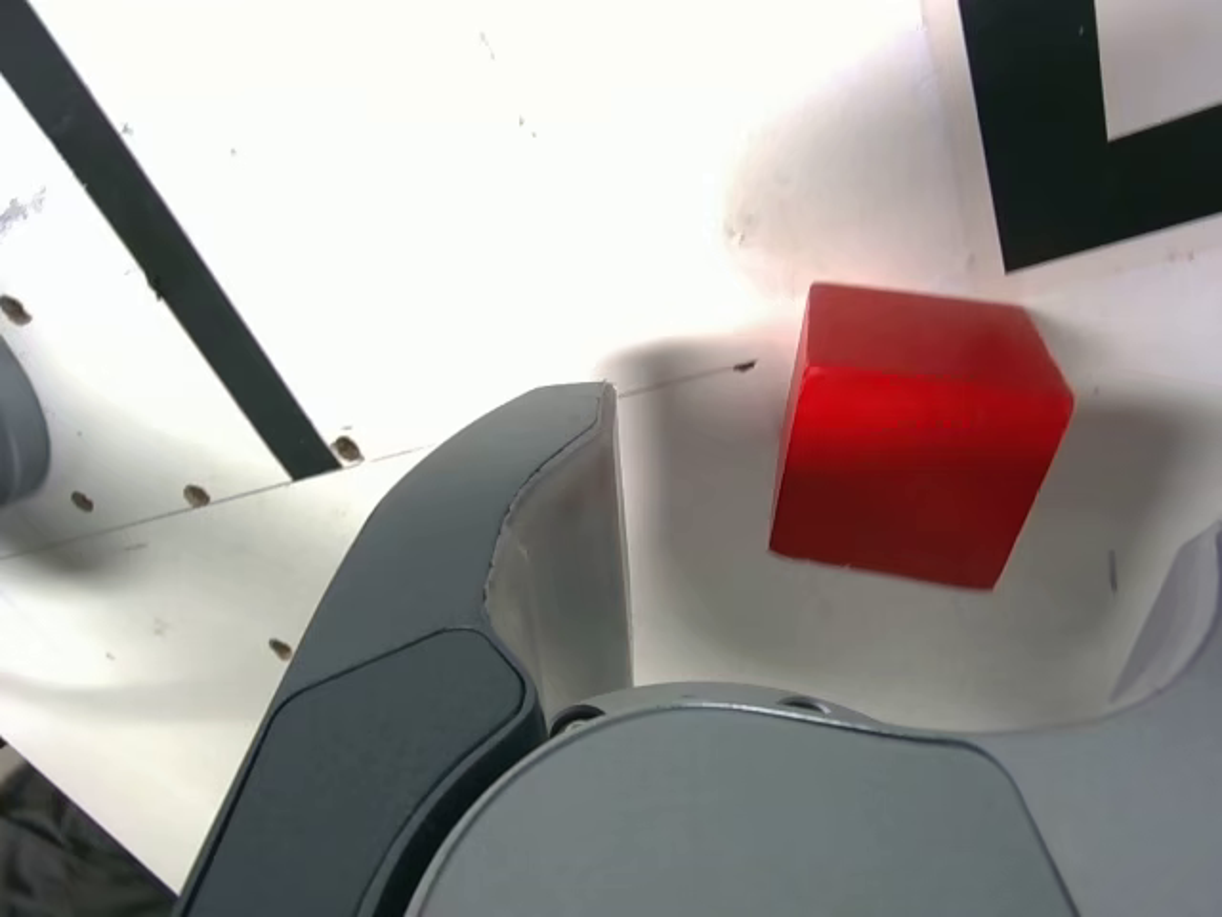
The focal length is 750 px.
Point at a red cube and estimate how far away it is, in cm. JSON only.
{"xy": [919, 459], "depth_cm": 11.7}
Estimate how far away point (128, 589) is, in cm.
27.1
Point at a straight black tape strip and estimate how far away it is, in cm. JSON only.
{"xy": [172, 268], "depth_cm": 18.7}
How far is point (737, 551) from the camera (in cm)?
19.0
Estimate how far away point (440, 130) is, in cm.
15.1
